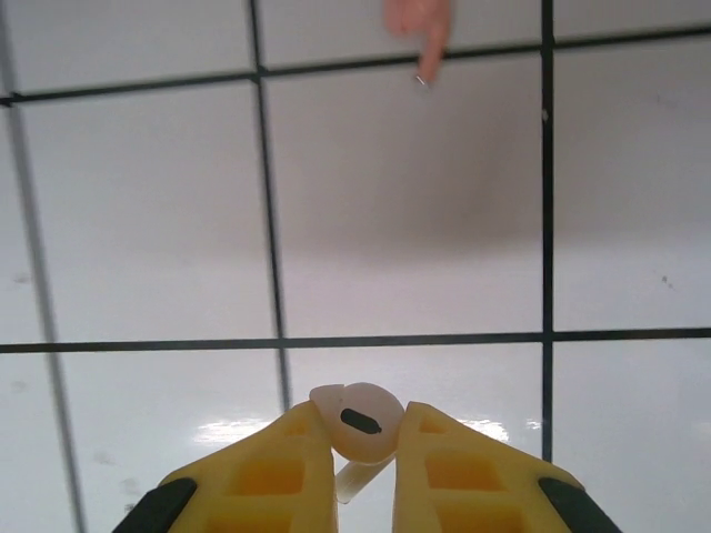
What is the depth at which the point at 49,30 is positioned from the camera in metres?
0.16

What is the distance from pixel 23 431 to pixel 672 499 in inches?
10.45

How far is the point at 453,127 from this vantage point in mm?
152

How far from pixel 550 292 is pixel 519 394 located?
40mm

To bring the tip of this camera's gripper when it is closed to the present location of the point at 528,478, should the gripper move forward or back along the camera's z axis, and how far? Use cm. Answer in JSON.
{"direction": "back", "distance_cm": 3.1}

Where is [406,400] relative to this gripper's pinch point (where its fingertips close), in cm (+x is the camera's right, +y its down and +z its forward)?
(1.7, 1.5, 7.5)

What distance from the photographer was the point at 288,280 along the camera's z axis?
16.7 cm

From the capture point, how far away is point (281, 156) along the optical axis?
160 mm

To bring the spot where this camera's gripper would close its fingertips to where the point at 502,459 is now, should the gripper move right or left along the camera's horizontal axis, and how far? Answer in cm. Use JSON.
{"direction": "right", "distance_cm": 2.1}

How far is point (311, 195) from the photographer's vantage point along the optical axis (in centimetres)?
16.1

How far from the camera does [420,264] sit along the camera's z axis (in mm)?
160

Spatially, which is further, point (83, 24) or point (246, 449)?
point (83, 24)

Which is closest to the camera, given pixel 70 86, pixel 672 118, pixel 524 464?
pixel 524 464

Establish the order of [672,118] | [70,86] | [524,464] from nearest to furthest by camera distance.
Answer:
1. [524,464]
2. [672,118]
3. [70,86]

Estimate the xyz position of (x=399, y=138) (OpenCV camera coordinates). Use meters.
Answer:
(0.016, -0.047, 0.154)

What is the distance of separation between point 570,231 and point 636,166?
0.03m

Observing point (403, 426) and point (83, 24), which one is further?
point (83, 24)

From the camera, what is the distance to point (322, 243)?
16.3cm

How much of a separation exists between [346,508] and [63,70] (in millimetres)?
204

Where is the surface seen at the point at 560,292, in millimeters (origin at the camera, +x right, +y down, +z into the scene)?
(73, 8, 156)

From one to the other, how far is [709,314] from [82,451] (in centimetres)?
25.2

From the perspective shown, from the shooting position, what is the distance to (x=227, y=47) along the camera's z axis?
0.513 ft

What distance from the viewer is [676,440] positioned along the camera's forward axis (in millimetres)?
159

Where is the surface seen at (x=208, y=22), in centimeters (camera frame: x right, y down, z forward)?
(-5.3, -8.9, 15.6)

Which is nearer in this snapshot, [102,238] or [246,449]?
[246,449]

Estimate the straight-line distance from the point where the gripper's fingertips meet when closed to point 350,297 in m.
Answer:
0.08

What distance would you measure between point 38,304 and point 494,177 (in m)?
0.19
